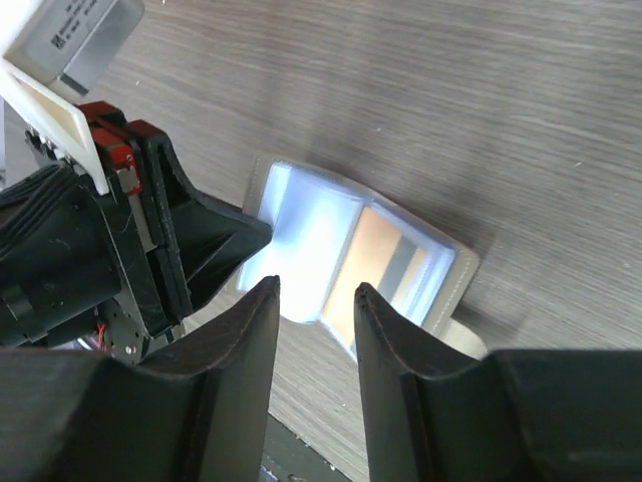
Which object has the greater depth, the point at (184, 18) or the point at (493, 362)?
the point at (184, 18)
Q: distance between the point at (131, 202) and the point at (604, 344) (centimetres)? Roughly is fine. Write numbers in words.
twenty-three centimetres
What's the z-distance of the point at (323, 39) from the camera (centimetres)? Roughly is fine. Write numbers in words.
twenty-four centimetres
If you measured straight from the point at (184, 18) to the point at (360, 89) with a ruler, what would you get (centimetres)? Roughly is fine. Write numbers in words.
seventeen centimetres
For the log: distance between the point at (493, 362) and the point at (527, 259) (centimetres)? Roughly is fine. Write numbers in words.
nineteen centimetres
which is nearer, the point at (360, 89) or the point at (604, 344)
the point at (604, 344)
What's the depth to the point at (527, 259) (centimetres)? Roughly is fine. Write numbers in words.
twenty centimetres
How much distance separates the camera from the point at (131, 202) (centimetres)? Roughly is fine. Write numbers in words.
fifteen centimetres
